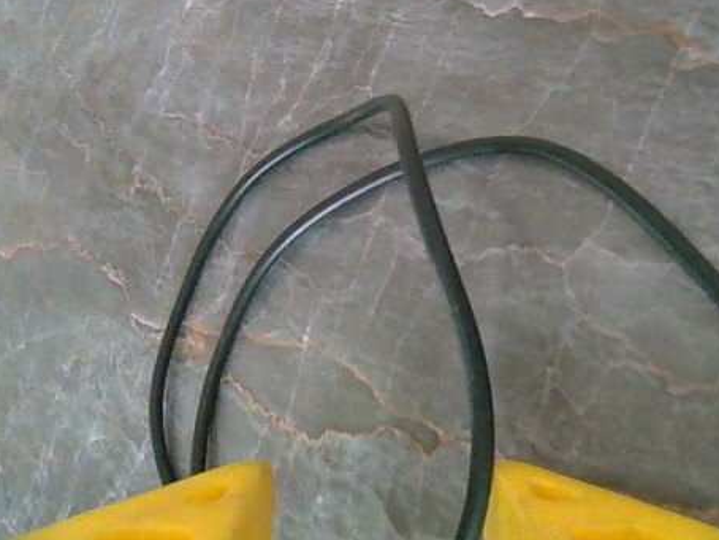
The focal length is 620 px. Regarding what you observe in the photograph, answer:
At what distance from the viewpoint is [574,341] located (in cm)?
9.7

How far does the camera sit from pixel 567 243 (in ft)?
0.333

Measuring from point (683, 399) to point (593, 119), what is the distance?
4.8 cm

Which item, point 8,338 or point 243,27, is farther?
point 8,338

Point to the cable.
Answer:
(475,360)

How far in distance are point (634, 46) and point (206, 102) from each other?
0.112 meters

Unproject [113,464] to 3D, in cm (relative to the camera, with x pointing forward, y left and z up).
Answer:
(15.6, 6.1, -4.8)

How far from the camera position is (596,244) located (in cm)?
9.9

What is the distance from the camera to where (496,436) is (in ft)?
0.332

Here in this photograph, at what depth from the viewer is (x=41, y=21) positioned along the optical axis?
0.251 m

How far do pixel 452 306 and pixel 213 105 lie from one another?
0.314 feet

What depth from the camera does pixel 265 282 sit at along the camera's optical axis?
5.53 inches

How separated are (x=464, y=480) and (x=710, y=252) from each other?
2.06 inches

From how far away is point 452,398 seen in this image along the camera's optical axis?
10.7cm

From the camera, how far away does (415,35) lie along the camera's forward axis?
0.132m

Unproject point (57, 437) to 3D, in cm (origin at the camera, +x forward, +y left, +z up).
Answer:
(17.3, 8.3, -4.6)

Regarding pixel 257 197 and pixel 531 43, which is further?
pixel 257 197
